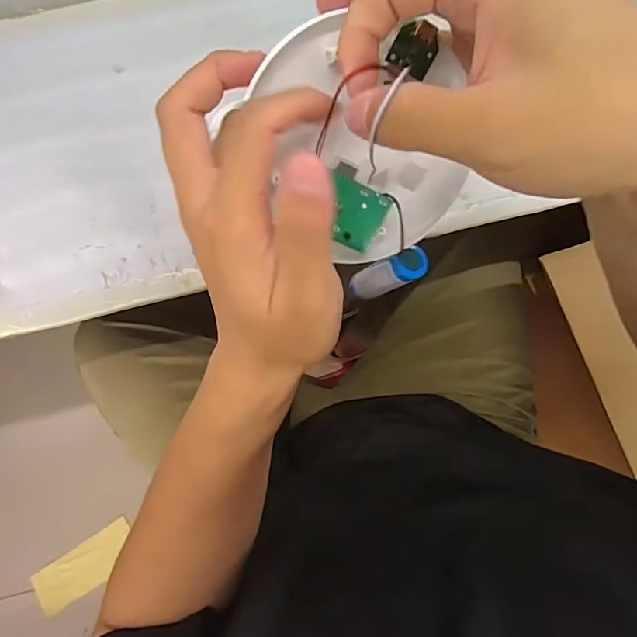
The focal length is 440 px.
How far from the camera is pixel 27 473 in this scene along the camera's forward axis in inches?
48.95

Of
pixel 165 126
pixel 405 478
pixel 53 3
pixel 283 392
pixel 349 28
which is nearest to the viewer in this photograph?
pixel 349 28

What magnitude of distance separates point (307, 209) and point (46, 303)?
1.033ft

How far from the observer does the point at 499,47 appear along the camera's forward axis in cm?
13.8

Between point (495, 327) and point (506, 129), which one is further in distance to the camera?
point (495, 327)

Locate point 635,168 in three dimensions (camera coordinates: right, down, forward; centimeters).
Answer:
(9.5, -4.6, 13.9)

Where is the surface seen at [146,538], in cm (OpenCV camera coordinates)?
(-10.8, 13.5, 28.2)

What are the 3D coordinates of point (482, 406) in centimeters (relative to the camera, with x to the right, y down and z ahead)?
(18.7, 9.8, 54.4)

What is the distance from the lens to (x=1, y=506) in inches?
47.70

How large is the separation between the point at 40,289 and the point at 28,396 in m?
1.04

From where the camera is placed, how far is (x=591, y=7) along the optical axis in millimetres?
123

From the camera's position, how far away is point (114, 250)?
371mm

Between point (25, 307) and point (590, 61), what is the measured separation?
0.41m

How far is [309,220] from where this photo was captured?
6.25 inches

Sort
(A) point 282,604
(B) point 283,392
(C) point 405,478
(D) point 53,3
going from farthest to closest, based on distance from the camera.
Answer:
(D) point 53,3 → (C) point 405,478 → (A) point 282,604 → (B) point 283,392

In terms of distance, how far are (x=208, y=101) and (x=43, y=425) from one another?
4.471 feet

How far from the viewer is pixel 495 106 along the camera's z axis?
0.436 ft

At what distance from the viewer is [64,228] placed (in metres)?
0.36

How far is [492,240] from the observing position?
601 mm

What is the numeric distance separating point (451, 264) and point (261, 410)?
47.3cm

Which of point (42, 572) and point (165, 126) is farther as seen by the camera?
point (42, 572)

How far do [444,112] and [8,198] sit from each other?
0.39 metres

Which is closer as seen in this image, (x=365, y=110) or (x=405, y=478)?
(x=365, y=110)
